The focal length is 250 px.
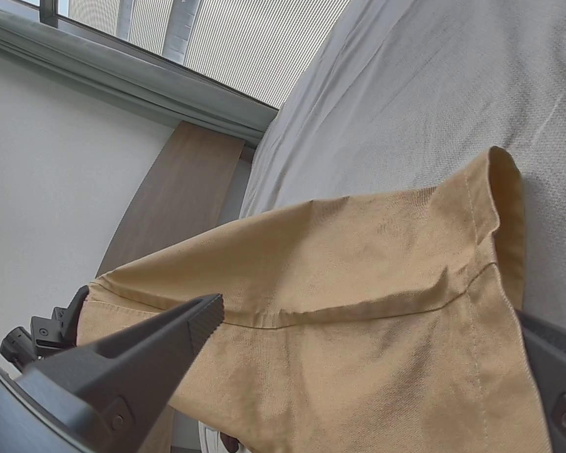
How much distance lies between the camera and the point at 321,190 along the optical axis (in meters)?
0.375

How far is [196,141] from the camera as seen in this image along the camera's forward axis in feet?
4.420

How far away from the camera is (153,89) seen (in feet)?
3.838

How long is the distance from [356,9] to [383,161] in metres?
0.634

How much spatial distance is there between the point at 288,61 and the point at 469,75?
1190 millimetres

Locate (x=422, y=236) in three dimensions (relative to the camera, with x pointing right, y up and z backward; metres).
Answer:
(0.077, -0.008, -0.130)

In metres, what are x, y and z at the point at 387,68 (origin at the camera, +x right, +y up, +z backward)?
(0.134, 0.208, -0.275)

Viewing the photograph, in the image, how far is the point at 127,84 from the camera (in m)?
1.157

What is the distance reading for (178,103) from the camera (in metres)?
1.244

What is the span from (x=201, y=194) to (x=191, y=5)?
0.917 m

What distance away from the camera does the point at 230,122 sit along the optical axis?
132.9 cm

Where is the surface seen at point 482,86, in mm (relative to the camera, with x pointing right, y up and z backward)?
(144, 98, -129)

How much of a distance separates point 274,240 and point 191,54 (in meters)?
1.372

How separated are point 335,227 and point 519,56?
193mm

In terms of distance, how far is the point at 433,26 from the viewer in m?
0.195

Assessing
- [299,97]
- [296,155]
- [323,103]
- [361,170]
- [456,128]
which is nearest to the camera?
[456,128]

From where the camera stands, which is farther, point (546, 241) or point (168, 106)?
point (168, 106)

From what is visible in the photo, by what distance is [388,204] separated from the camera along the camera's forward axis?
0.167 metres

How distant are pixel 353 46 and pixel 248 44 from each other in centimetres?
85.5

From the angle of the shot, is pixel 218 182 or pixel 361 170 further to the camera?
pixel 218 182

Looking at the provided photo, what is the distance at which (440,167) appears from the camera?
162 mm

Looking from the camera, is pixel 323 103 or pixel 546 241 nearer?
pixel 546 241

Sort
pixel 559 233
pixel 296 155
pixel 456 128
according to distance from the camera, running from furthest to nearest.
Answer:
pixel 296 155, pixel 456 128, pixel 559 233
